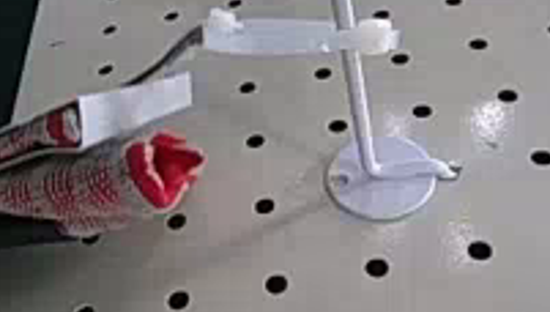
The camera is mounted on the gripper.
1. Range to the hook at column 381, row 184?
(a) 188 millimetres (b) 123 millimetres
a
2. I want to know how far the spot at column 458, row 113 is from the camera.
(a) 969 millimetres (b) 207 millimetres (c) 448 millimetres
b
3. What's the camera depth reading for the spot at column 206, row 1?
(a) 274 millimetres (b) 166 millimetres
a
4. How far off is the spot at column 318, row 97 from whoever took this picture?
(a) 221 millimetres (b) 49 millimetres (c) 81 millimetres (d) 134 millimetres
a
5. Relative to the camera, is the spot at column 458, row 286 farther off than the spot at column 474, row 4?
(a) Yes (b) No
b
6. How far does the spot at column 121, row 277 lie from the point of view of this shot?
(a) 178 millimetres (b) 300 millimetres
a
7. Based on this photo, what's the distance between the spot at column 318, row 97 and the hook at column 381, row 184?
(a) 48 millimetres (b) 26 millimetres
a
